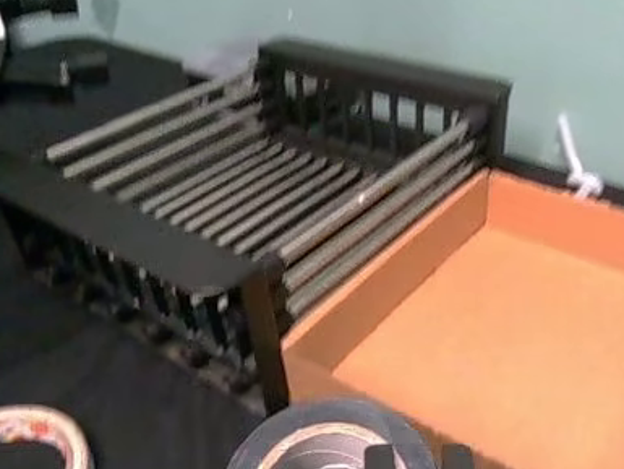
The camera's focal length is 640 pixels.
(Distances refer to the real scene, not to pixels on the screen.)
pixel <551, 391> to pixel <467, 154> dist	16.2 cm
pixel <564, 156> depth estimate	49.1 cm
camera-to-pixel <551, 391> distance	30.2 cm
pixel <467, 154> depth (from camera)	39.9 cm
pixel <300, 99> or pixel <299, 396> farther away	pixel <300, 99>
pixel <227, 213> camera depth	46.5 cm
